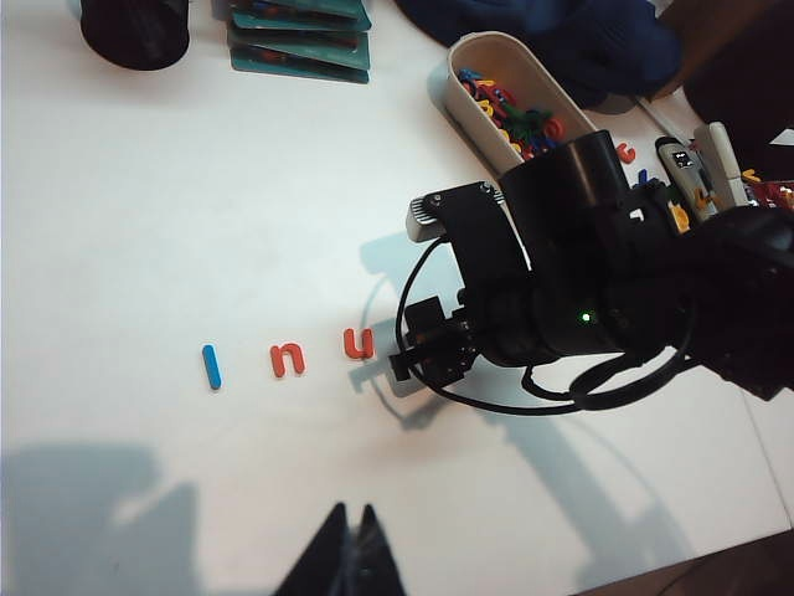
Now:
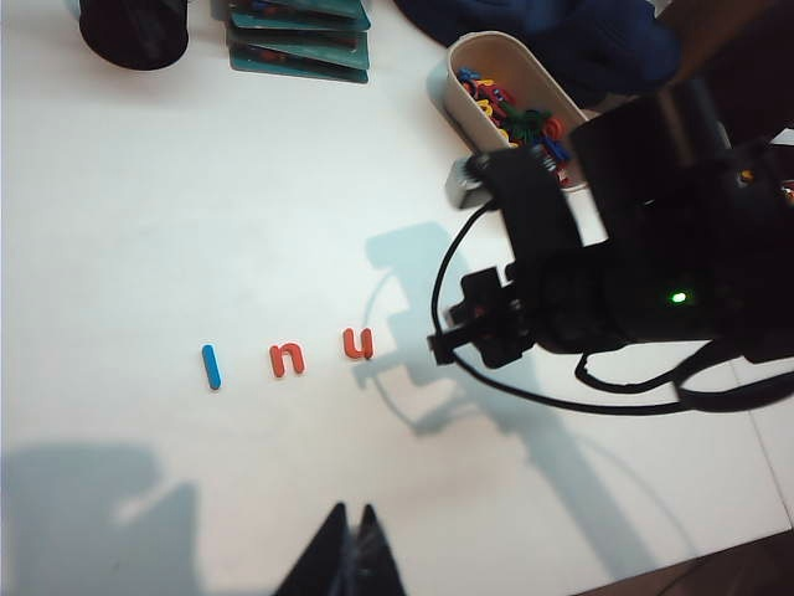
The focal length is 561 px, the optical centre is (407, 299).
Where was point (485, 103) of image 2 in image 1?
[486, 103]
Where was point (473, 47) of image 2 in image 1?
[473, 48]
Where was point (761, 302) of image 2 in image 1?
moved
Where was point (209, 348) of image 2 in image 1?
[209, 348]
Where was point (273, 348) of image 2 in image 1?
[273, 348]
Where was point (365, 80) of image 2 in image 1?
[366, 80]
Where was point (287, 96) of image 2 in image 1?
[287, 96]
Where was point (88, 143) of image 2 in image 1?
[88, 143]
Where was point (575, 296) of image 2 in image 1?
moved
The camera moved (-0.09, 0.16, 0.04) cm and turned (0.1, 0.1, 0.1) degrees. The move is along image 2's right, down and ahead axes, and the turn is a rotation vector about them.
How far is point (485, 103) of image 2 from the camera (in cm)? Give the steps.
In image 1: (486, 103)
Lens distortion: small
Corrected for the turn = (486, 103) rotated by (-0.1, -0.1, -0.1) degrees = (485, 104)
Parallax in y = 104 − 103 = 1 px, too small to triangulate
Depth ≈ 57.2 cm
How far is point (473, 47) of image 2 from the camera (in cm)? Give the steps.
In image 1: (473, 48)
Lens distortion: small
Corrected for the turn = (473, 48) rotated by (-0.1, -0.1, -0.1) degrees = (472, 49)
Parallax in y = 49 − 47 = 2 px, too small to triangulate
Depth ≈ 57.8 cm
